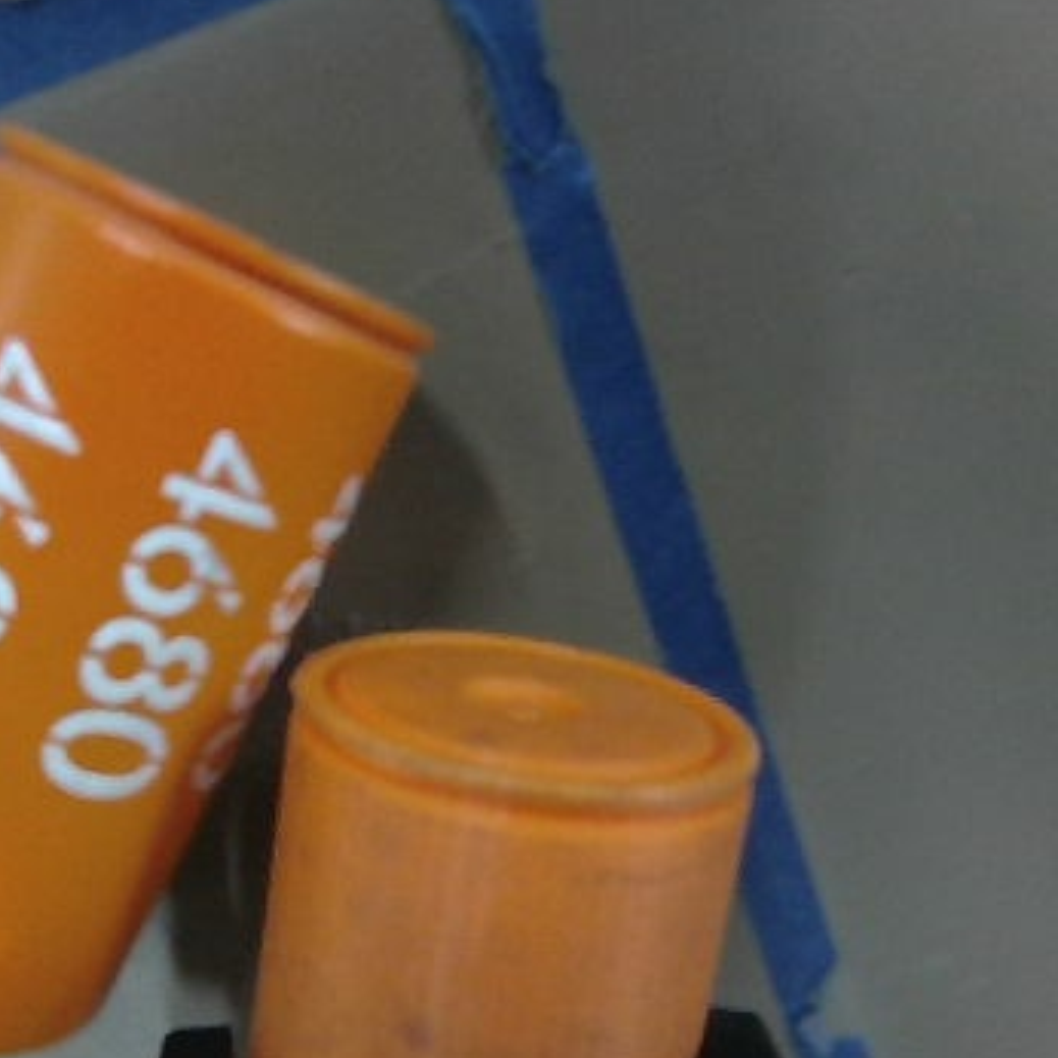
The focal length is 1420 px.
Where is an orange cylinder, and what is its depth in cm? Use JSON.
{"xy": [509, 839], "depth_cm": 12.4}
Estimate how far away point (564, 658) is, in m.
0.158
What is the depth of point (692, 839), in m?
0.128
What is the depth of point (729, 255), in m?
0.168
